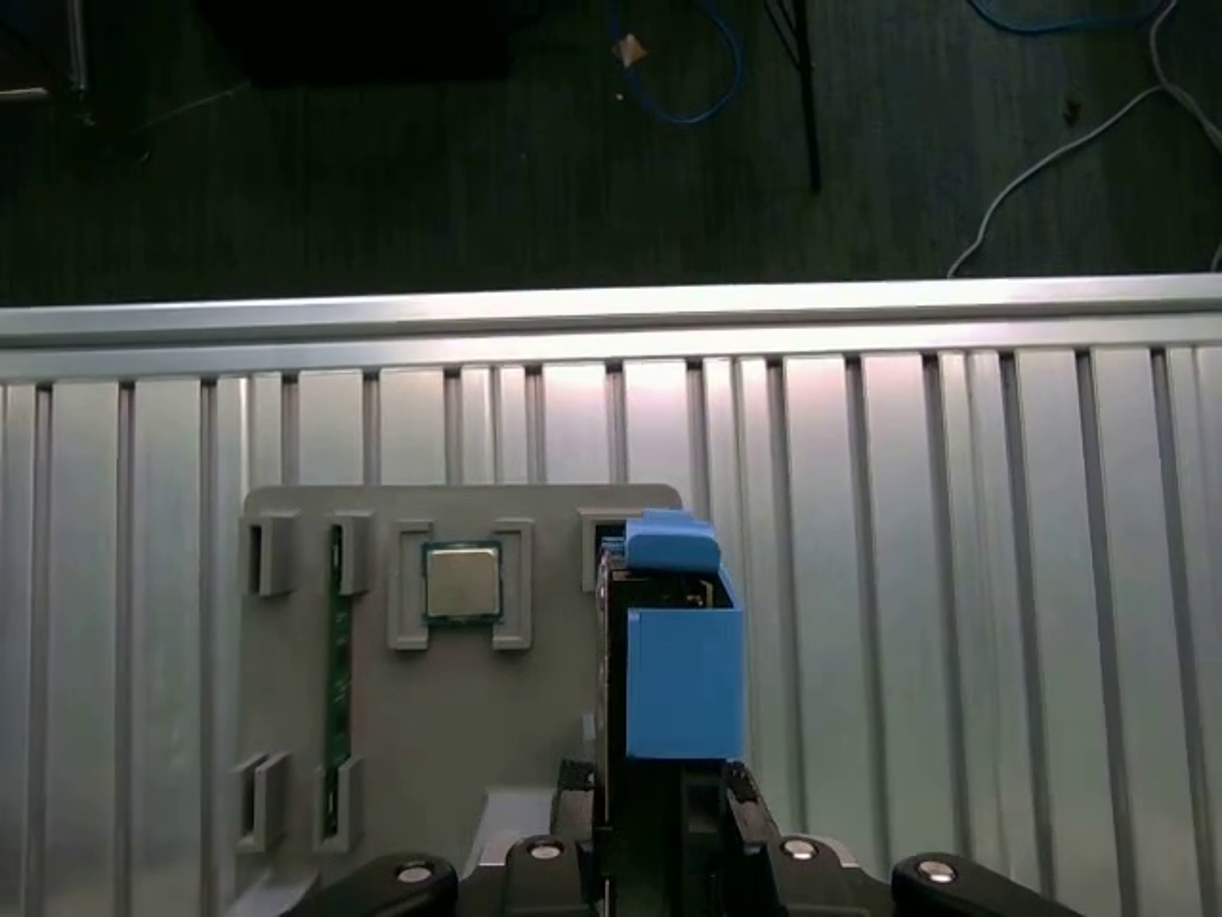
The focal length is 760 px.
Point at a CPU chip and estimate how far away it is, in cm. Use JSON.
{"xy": [461, 581], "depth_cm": 34.0}
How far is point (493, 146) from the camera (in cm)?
121.5
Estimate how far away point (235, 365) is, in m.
0.362
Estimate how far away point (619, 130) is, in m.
1.225
